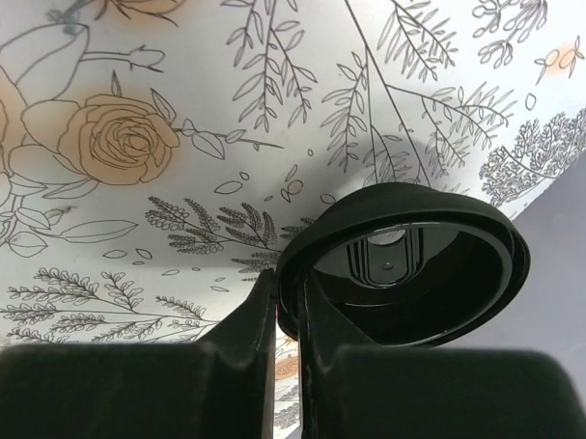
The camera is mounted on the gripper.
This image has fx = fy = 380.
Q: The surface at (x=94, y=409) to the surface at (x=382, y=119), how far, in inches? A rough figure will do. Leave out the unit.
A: 5
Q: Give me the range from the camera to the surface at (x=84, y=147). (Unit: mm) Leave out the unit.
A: 94
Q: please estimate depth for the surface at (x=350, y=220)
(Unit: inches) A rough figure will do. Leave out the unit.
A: 5
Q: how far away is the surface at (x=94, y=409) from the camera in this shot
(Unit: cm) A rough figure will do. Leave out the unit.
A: 3
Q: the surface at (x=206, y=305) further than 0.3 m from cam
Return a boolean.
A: false
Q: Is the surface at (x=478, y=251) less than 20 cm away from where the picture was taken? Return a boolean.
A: true
